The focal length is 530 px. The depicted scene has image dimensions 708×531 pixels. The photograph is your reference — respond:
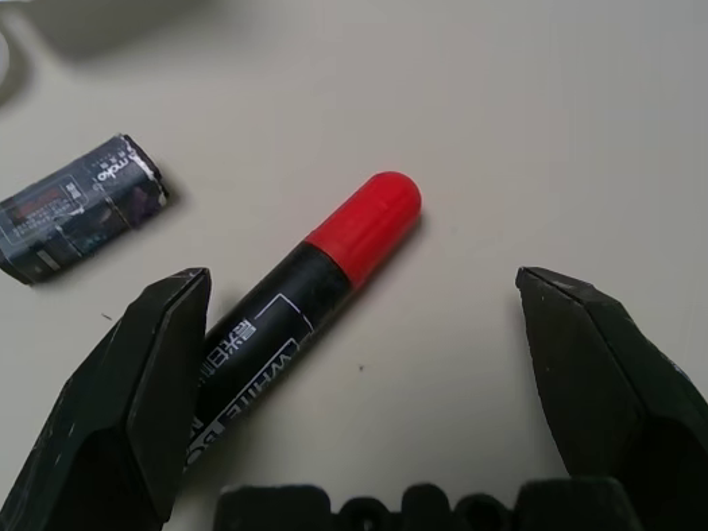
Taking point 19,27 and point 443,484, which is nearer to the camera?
point 443,484

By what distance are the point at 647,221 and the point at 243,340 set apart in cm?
11.9

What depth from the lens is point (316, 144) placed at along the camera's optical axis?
0.151m

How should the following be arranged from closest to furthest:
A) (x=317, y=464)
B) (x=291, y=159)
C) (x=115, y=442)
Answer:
(x=115, y=442) → (x=317, y=464) → (x=291, y=159)

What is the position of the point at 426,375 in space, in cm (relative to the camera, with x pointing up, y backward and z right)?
(-2.7, -13.3, 1.8)

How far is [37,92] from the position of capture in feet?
0.475

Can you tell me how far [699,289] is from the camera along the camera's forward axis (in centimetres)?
15.1

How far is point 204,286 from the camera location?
11.6cm

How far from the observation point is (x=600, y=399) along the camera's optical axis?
0.295 feet

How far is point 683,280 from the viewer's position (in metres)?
0.151

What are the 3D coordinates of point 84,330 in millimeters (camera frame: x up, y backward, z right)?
(-16, -125, -65)

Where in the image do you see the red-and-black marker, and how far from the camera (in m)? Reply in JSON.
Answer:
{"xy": [290, 299], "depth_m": 0.119}

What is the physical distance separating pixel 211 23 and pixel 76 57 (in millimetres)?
41

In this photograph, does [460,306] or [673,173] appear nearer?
[460,306]

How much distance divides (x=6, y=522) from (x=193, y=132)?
0.108 meters

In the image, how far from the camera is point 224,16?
16.2 cm

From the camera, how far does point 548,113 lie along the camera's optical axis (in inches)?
6.48
